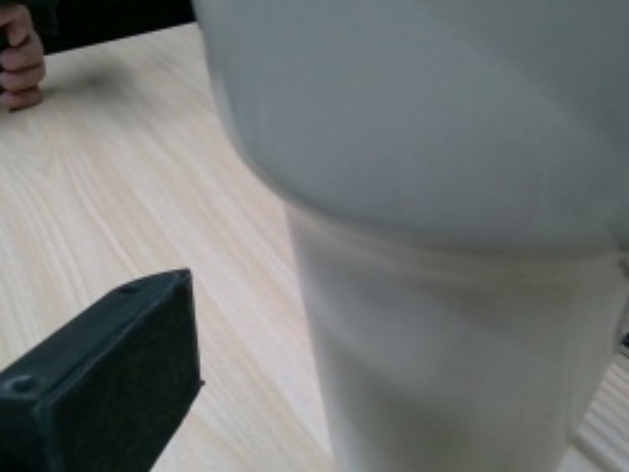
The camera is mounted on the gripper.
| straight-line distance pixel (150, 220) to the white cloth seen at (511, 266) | No white cloth visible |
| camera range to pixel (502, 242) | 6.8 centimeters |
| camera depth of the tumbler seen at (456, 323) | 8.8 centimeters |
